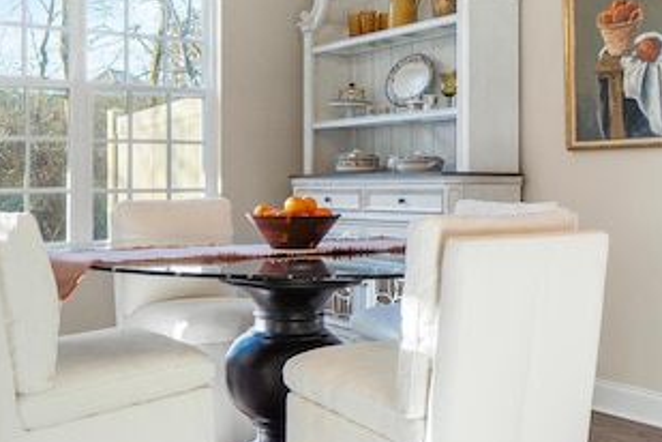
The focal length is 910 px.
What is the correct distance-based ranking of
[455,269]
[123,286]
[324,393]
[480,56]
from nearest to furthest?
1. [455,269]
2. [324,393]
3. [123,286]
4. [480,56]

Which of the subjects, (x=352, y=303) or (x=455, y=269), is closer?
(x=455, y=269)

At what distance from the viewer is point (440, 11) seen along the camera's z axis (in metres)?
4.45

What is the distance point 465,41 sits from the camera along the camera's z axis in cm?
416

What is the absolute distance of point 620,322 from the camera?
395 centimetres

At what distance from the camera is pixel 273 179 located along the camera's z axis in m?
5.30

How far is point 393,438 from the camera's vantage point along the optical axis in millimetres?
2084

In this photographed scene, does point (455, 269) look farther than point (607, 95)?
No

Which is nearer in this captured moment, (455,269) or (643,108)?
(455,269)

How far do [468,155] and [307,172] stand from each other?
119cm

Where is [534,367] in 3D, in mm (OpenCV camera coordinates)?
(450, 324, 2060)

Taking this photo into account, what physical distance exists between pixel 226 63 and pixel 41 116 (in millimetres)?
1085

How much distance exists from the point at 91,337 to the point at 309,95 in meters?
2.76

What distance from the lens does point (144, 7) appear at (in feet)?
16.1

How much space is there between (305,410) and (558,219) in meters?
0.80

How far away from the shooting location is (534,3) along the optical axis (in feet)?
14.0

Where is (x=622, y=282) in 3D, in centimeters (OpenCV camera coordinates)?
(123, 26, 393)

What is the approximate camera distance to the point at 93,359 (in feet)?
7.78

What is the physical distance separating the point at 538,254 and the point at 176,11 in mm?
3516

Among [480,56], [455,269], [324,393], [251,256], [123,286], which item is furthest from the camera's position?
[480,56]

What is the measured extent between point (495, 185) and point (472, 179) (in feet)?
0.49

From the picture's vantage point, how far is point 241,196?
5.19 meters

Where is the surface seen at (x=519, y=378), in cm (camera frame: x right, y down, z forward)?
(41, 34, 204)
